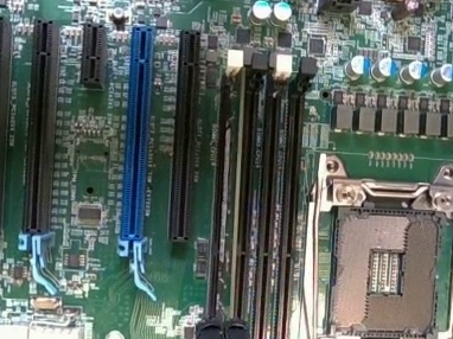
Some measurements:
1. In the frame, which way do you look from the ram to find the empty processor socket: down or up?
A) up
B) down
B
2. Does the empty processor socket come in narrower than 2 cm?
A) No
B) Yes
A
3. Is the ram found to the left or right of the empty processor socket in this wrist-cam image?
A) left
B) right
A
